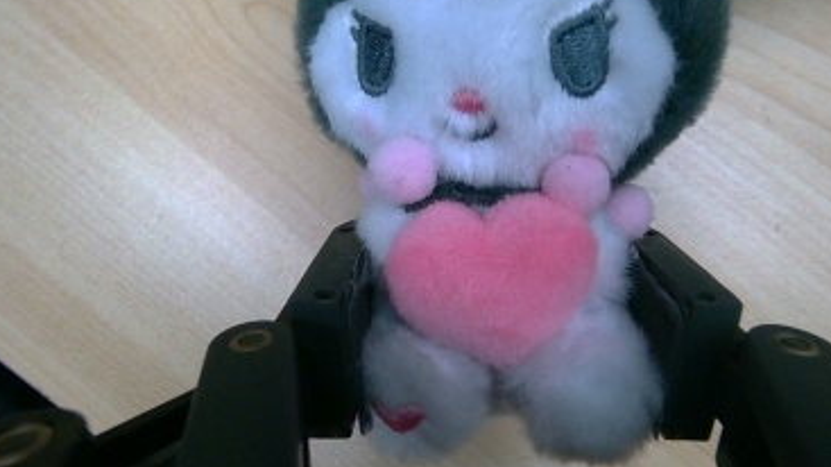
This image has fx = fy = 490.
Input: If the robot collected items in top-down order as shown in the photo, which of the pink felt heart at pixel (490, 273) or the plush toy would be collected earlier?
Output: The plush toy.
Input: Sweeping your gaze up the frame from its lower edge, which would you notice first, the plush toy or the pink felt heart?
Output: The pink felt heart.
